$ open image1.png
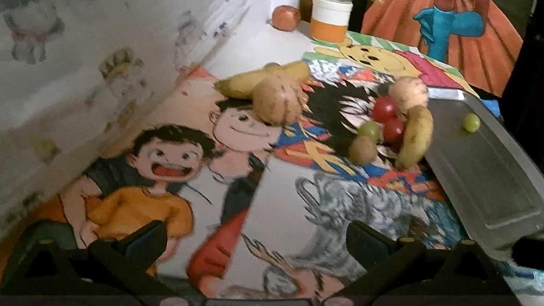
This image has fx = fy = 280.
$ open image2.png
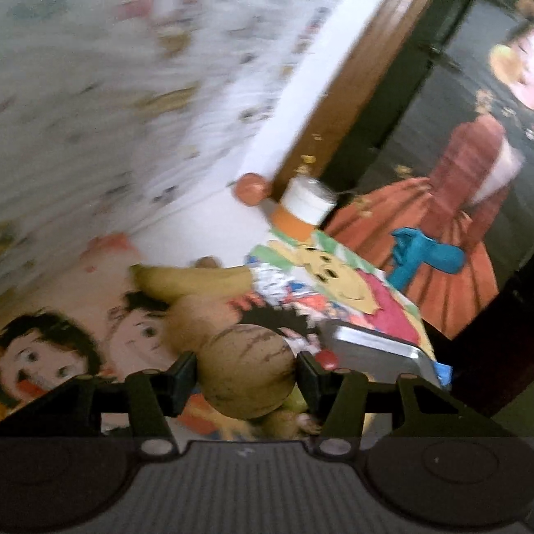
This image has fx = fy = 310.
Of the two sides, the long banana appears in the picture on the left.
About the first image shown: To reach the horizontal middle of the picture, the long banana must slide left.
